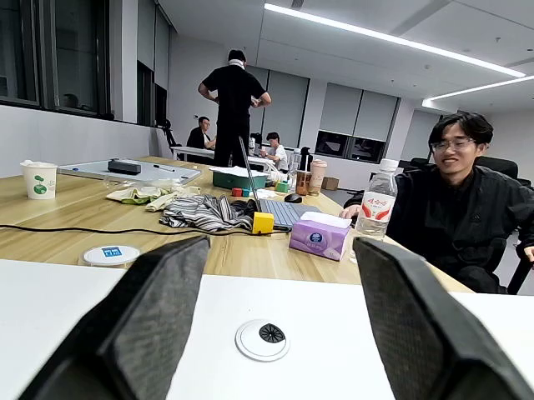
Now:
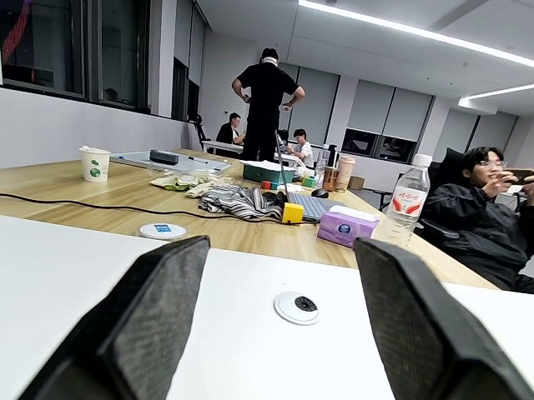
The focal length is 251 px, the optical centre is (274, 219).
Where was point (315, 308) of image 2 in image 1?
[283, 337]
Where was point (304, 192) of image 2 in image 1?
[277, 198]
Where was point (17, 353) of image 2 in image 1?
out of view
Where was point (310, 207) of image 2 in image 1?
[283, 215]
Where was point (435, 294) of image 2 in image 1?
on the gripper
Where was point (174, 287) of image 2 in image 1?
on the gripper
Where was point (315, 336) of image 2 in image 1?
[283, 373]
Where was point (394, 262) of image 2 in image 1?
on the gripper
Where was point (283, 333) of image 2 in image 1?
[245, 375]
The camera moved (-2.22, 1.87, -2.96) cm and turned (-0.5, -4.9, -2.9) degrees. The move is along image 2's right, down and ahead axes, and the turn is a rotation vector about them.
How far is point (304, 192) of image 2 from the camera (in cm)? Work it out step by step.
In image 1: (277, 198)
Lens distortion: small
With the camera's turn undone = (277, 198) rotated by (0.5, 4.9, 2.9) degrees = (300, 196)
Shift in x = 300 - 304 = -4 px, too small to triangulate
Depth by eye ≈ 103.8 cm
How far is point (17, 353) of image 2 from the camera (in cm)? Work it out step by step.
In image 1: out of view, so can't triangulate
Depth by eye ≈ 18.4 cm
